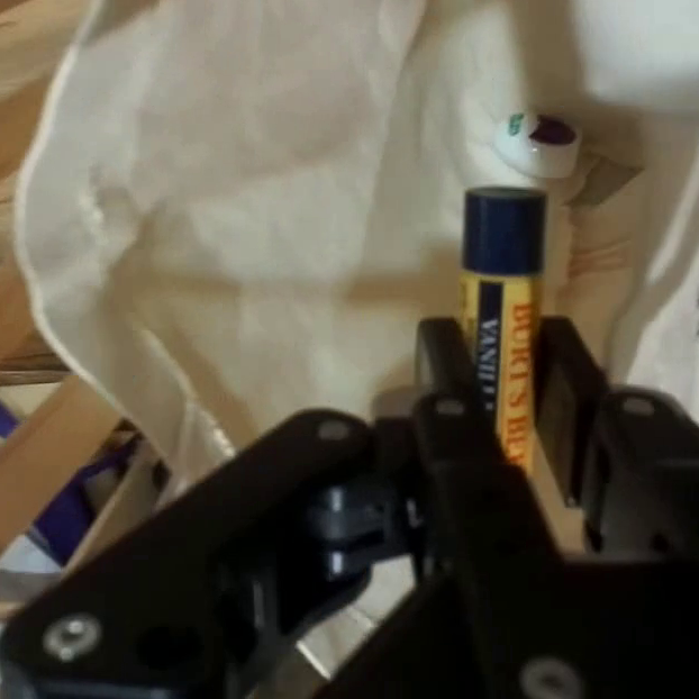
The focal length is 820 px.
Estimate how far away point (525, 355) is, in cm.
16.4
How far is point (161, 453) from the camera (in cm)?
21.6
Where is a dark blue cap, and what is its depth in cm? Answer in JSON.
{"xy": [506, 211], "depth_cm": 15.9}
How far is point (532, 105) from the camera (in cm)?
46.9
